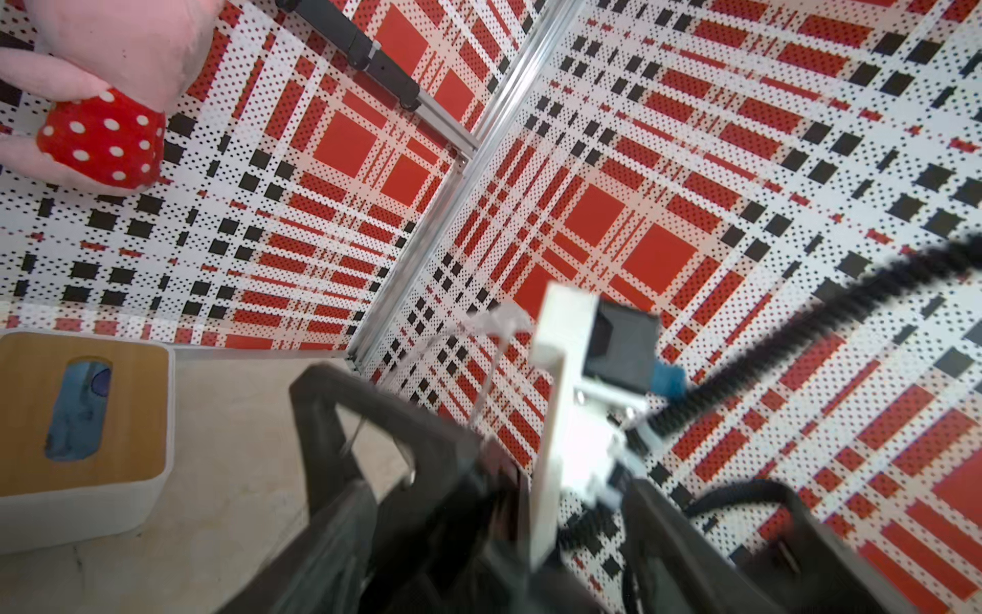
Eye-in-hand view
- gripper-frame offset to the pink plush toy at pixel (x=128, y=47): left 27 centimetres, then up 13 centimetres, then forward 25 centimetres
